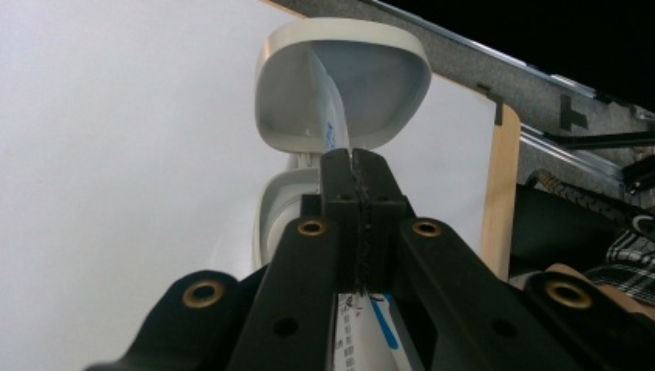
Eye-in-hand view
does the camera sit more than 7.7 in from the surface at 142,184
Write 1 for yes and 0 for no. 1
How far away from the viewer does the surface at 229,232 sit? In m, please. That's 0.262 m.
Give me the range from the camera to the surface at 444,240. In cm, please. The depth is 7.5 cm.
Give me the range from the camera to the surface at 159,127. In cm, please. 28.5 cm from the camera.
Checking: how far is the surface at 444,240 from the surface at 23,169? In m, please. Looks like 0.307 m.
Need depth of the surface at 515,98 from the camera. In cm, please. 130.9 cm or so.
